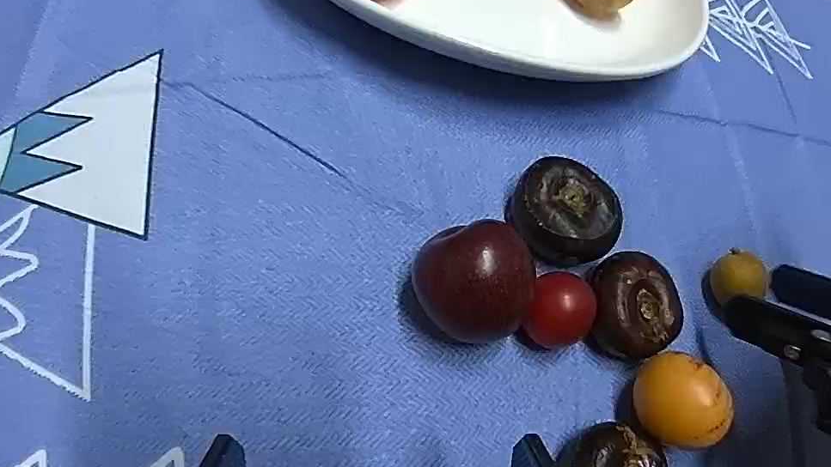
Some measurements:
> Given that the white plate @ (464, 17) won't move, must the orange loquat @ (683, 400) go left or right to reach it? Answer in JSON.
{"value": "left"}
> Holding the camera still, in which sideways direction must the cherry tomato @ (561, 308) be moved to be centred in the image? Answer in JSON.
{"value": "left"}
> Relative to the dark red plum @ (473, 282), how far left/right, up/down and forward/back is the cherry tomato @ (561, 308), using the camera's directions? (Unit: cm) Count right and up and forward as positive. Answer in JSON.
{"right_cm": 3, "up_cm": -1, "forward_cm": 1}
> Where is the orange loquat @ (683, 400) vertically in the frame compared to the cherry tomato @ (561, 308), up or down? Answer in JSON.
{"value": "down"}
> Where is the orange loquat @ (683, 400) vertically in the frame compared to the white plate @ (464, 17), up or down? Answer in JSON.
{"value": "down"}
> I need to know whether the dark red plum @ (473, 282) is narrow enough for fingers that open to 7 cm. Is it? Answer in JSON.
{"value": true}
